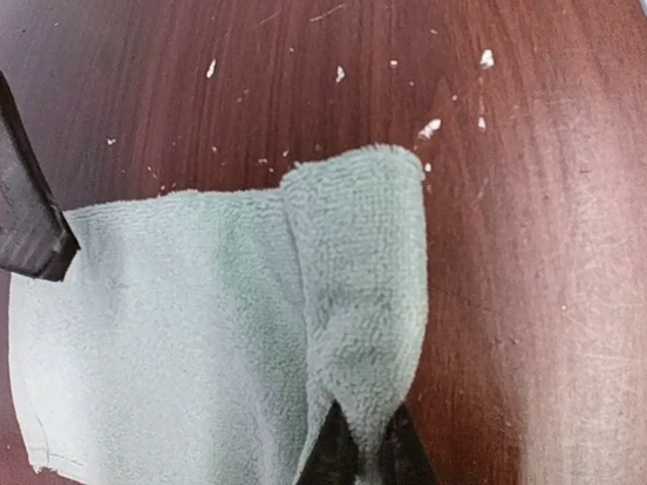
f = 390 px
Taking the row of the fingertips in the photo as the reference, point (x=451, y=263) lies above it.
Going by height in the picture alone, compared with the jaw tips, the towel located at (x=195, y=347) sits higher.
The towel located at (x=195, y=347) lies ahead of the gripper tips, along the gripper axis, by 3.5 cm.
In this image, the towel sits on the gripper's left.
